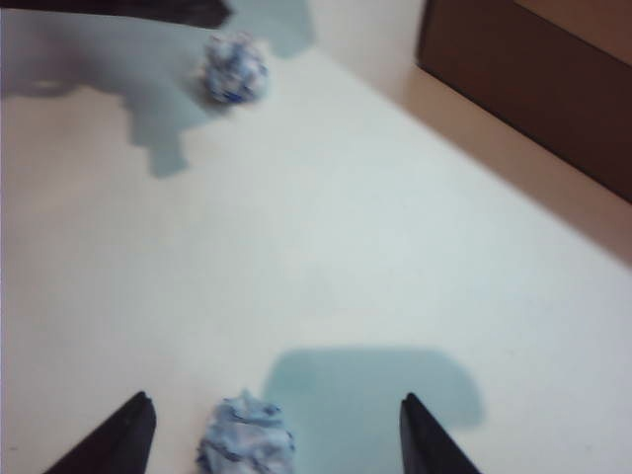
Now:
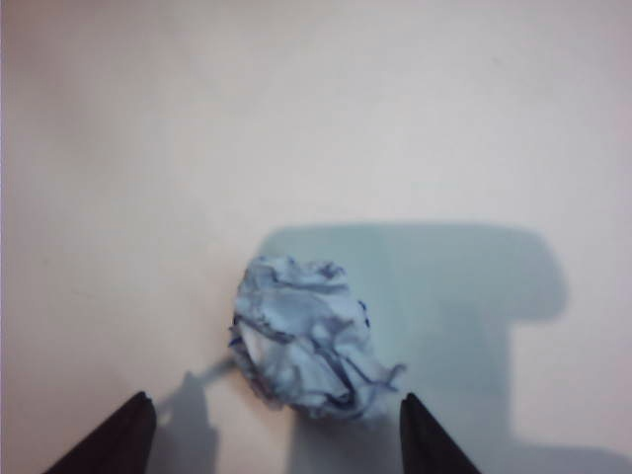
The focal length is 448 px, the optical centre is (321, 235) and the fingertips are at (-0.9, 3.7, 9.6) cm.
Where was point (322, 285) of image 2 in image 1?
[264, 420]
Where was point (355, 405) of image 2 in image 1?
out of view
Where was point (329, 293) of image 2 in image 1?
[268, 426]
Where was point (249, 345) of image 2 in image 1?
[211, 462]
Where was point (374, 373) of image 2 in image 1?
out of view
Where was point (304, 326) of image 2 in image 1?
[249, 449]
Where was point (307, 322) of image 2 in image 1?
[251, 446]
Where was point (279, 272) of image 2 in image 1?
[237, 409]
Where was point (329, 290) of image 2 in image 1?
[269, 424]
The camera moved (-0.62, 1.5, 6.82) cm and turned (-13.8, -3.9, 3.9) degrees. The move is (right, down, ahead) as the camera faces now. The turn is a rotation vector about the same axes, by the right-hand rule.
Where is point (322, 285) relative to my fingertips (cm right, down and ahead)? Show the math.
In image 1: (264, 420)
Lens distortion: small, but the parallax is too slight for a reliable depth
Estimated depth ≈ 10.8 cm
Right of the camera = (x - centre x) * depth / focal length = (322 - 321) * 10.8 / 448 = 0.0 cm
Down from the camera = (y - centre y) * depth / focal length = (285 - 235) * 10.8 / 448 = 1.2 cm
From the fingertips = (right, down, depth) - fingertips = (0.0, 1.2, 10.8) - (-0.9, 3.7, 9.6) = (0.9, -2.5, 1.2) cm
If I closed now, would that point be between the fingertips? no
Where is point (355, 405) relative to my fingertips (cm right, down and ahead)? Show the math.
In image 1: out of view, so can't triangulate
Estimated depth ≈ 9.1 cm
Right of the camera = (x - centre x) * depth / focal length = (355 - 321) * 9.1 / 448 = 0.7 cm
Down from the camera = (y - centre y) * depth / focal length = (405 - 235) * 9.1 / 448 = 3.5 cm
From the fingertips = (right, down, depth) - fingertips = (0.7, 3.5, 9.1) - (-0.9, 3.7, 9.6) = (1.6, -0.2, -0.5) cm
If I closed now, would that point be between the fingertips? yes
